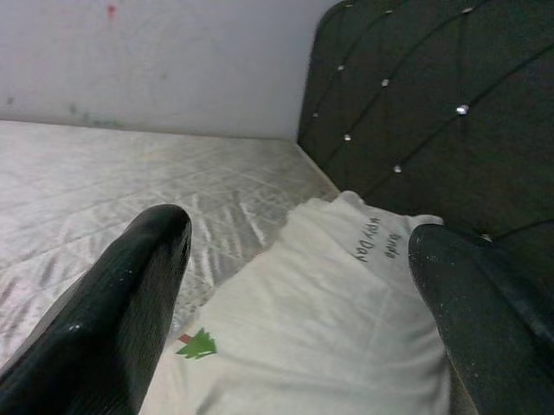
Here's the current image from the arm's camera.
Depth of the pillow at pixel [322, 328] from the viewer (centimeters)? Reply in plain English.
From the lens, the pillow at pixel [322, 328] is about 39.0 cm away.

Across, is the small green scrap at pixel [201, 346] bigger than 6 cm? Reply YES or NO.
NO

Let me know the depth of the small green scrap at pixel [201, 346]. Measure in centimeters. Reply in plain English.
The small green scrap at pixel [201, 346] sits 38.7 cm from the camera.

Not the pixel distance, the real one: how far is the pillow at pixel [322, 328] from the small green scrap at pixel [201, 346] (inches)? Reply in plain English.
The segment joining the pillow at pixel [322, 328] and the small green scrap at pixel [201, 346] has a length of 5.3 in.

